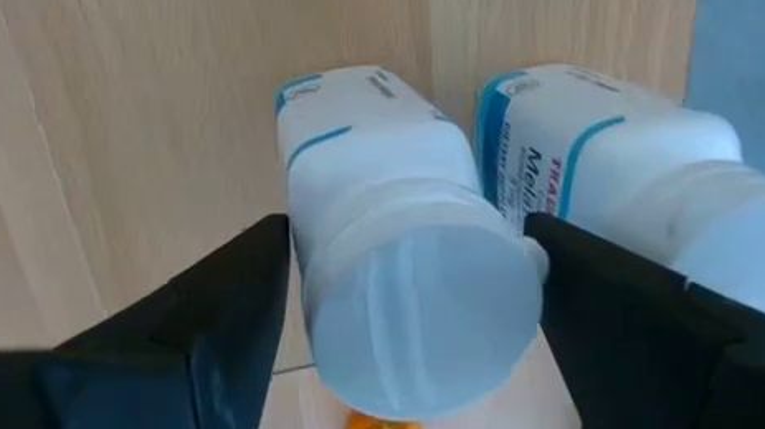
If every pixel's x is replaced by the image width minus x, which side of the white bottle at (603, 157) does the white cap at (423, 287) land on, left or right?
right
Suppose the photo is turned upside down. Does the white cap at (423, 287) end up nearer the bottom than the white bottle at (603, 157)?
no
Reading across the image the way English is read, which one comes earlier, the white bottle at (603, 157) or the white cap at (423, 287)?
the white cap
